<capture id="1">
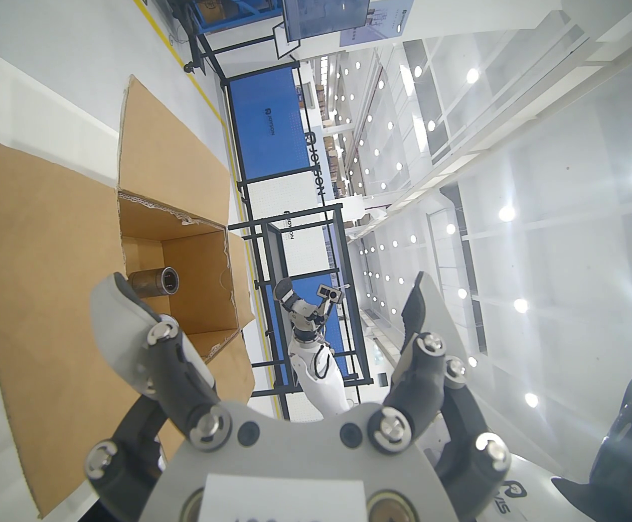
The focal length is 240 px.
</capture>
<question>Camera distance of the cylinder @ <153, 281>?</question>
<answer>That's 0.40 metres.</answer>
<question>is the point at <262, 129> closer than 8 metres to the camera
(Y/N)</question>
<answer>Y</answer>
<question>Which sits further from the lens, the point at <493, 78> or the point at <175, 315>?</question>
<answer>The point at <493, 78> is further.</answer>
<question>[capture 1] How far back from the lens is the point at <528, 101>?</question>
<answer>I'd estimate 3.20 metres.</answer>
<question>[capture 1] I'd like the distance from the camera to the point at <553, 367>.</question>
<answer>That's 3.52 metres.</answer>
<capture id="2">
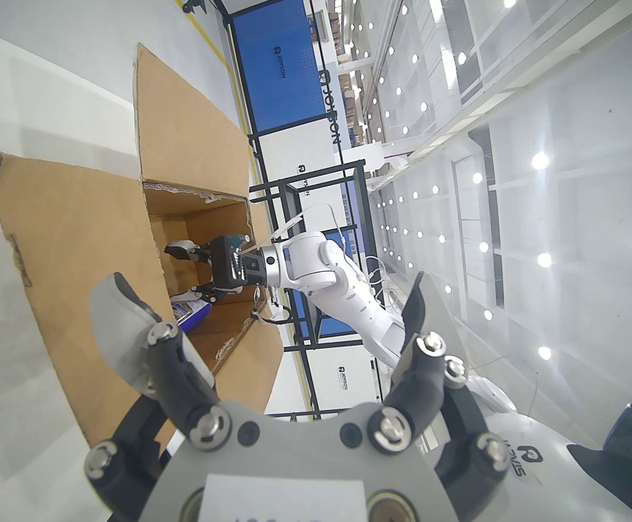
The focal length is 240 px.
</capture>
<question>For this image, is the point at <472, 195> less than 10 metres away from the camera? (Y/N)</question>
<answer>Y</answer>
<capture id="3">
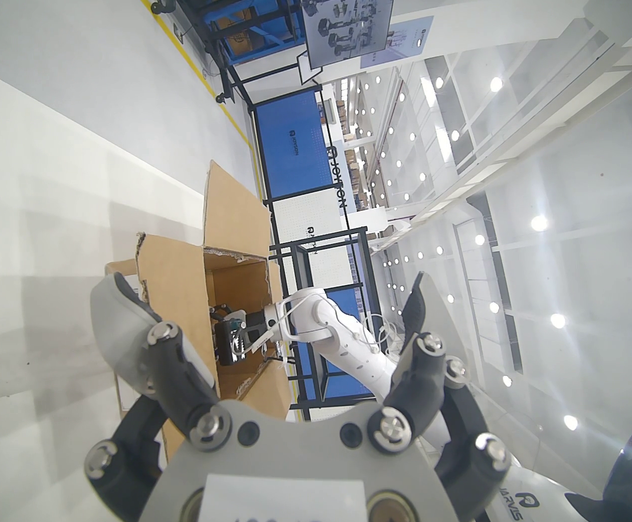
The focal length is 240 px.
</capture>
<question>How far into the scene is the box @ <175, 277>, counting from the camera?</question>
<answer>About 0.23 metres from the camera.</answer>
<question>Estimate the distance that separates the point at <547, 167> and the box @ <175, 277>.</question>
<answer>It comes to 5.01 metres.</answer>
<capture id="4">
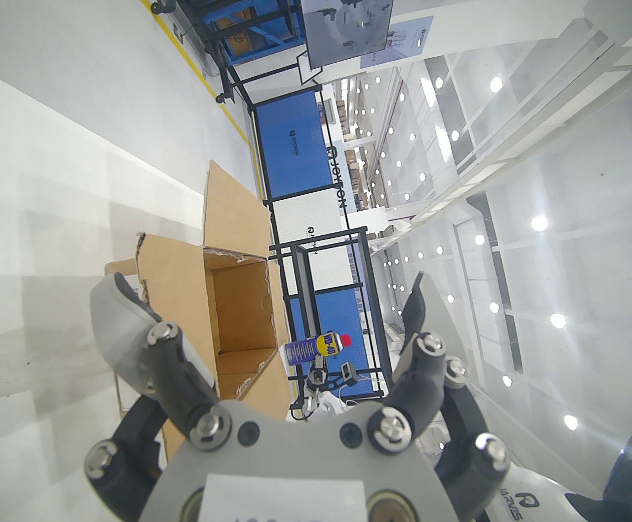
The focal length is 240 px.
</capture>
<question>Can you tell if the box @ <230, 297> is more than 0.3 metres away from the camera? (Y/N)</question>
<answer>Y</answer>
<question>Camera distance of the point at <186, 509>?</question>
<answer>0.04 metres, roughly.</answer>
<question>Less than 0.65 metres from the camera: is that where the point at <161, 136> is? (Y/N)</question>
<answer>N</answer>
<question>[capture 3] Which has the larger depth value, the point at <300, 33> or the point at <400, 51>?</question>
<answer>The point at <400, 51>, by depth.</answer>
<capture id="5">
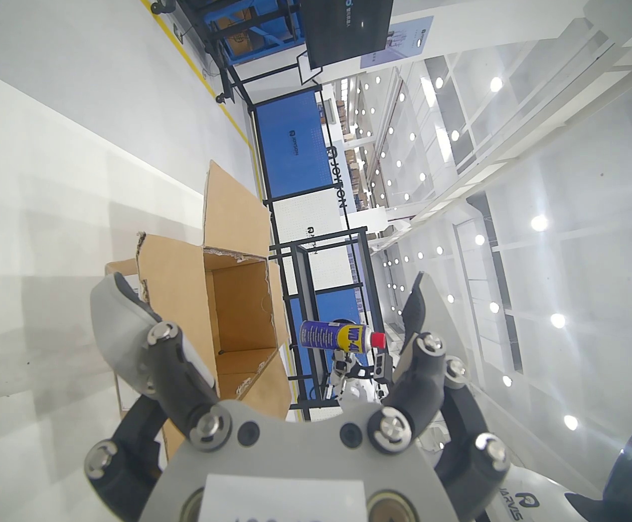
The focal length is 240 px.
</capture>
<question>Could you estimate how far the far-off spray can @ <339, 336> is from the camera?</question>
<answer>Depth: 0.53 metres.</answer>
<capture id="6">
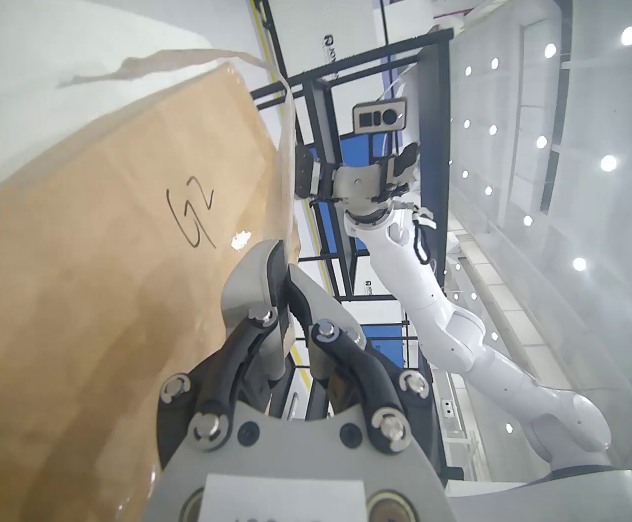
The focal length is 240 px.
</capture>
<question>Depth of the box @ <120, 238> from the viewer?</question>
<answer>0.10 metres, roughly.</answer>
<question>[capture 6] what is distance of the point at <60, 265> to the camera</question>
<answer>Looks like 0.08 metres.</answer>
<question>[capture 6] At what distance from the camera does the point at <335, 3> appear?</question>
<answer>It's roughly 2.06 metres from the lens.</answer>
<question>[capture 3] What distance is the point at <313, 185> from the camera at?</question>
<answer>The depth is 3.43 metres.</answer>
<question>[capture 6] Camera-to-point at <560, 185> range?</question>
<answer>That's 3.62 metres.</answer>
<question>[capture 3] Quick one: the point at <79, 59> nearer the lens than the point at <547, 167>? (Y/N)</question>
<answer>Y</answer>
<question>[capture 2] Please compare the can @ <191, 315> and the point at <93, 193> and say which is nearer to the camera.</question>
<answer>The point at <93, 193>, by the look of it.</answer>
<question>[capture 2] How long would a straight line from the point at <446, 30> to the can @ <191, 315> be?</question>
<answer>approx 5.54 metres</answer>
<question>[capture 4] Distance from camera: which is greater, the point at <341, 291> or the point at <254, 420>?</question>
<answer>I think the point at <341, 291>.</answer>
